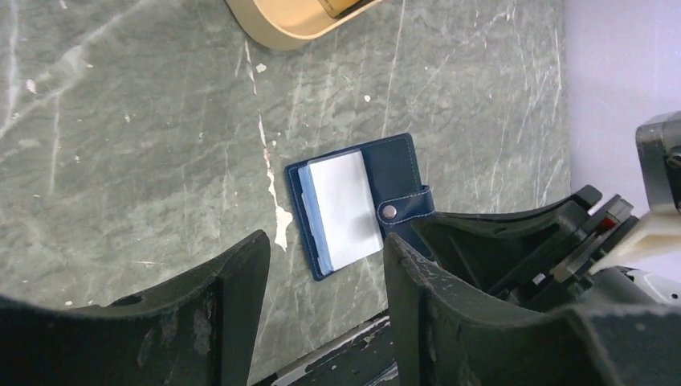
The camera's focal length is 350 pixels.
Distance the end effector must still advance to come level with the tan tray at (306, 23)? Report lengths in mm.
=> roughly 217 mm
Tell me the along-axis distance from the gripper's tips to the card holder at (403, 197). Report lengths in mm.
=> roughly 89 mm
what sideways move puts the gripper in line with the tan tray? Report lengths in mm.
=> 24 mm to the left
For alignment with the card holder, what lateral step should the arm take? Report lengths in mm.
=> 55 mm to the right
